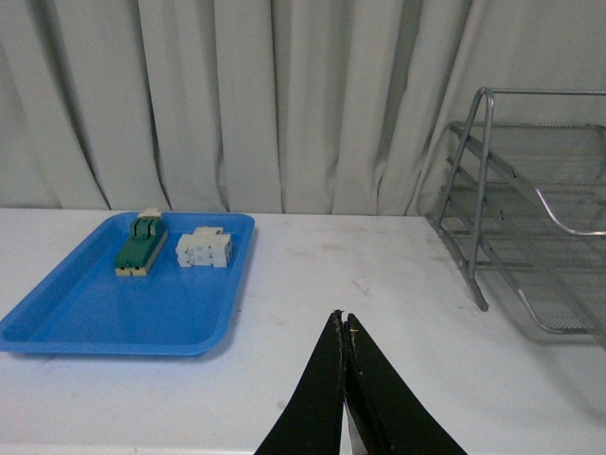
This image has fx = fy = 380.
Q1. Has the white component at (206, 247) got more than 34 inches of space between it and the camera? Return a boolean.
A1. False

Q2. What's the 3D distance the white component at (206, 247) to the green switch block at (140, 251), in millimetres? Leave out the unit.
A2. 104

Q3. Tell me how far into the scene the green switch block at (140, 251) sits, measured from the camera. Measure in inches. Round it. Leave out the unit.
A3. 23

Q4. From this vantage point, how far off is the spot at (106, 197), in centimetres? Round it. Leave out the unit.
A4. 73

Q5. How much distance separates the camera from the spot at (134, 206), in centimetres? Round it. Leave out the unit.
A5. 74

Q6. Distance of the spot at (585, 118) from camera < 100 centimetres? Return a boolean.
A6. True

